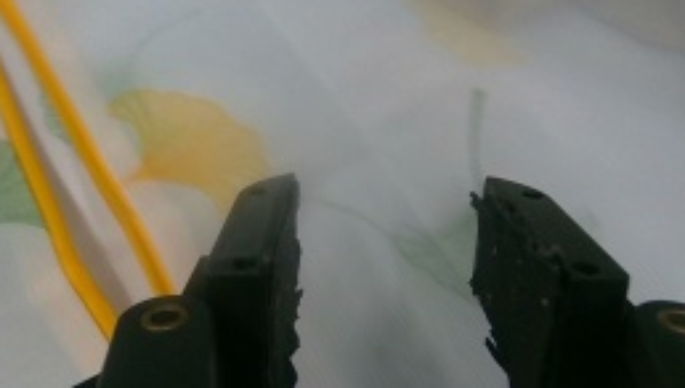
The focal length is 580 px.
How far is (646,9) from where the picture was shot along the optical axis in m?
0.191

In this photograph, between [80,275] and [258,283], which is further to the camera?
[80,275]

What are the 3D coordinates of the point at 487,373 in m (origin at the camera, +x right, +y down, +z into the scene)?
(0.036, 0.045, 0.144)

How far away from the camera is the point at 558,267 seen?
0.075 metres

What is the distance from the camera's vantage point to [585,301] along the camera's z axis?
0.071 meters

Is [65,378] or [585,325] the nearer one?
[585,325]

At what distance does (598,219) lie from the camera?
0.526 ft

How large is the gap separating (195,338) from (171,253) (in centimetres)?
9.4

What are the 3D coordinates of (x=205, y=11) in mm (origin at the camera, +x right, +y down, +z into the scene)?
(-45, -60, 189)

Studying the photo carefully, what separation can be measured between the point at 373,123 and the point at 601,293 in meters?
0.110

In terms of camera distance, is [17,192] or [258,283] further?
[17,192]

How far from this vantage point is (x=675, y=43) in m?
0.186

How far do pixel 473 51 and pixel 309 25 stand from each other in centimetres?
5.3

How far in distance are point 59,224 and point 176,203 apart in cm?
3.2

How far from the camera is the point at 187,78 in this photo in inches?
7.01

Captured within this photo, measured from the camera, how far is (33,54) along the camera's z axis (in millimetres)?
180

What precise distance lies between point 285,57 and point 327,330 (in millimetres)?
86

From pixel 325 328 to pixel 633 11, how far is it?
0.144 m

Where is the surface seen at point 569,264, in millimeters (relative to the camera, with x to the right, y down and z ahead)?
(29, 9, 74)

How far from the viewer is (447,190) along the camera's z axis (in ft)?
0.540

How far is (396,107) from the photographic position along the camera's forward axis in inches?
6.89
